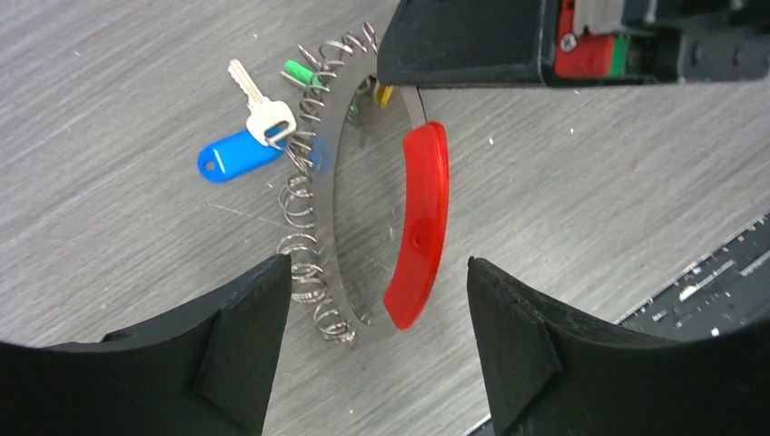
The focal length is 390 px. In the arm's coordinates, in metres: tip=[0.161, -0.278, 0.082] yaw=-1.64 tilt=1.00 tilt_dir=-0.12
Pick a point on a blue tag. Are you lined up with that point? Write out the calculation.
Blue tag: at (236, 154)
Spot straight below the gripper: (369, 268)
Offset right in the picture ≈ -0.072 m
Offset up in the picture ≈ 0.060 m
Picture right, in the arm's axes = (cos(yaw), sin(yaw)) = (cos(-1.64), sin(-1.64)) = (-0.069, -0.998)
Picture up, in the arm's axes = (-sin(yaw), cos(yaw)) = (0.998, -0.069)
Move = offset right × picture right + offset up × picture up = -0.072 × (-0.069, -0.998) + 0.060 × (0.998, -0.069) = (0.065, 0.068) m
New position = tip + move = (0.161, -0.278) + (0.065, 0.068) = (0.226, -0.210) m
Distance to move = √(0.065² + 0.068²) = 0.094 m
Lined up (within 0.02 m)? 0.094 ≥ 0.02, so no
